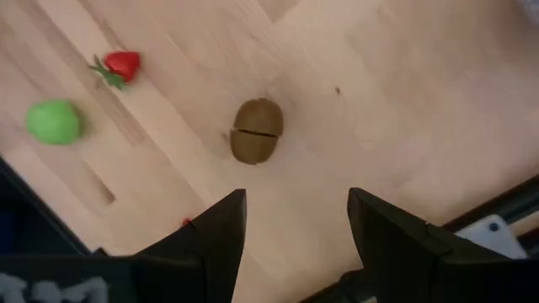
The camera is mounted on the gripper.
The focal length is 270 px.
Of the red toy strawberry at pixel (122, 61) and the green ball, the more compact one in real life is the red toy strawberry.
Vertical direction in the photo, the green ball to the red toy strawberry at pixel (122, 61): up.
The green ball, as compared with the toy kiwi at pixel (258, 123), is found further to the left in the image.
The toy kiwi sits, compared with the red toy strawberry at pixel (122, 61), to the right in the photo.
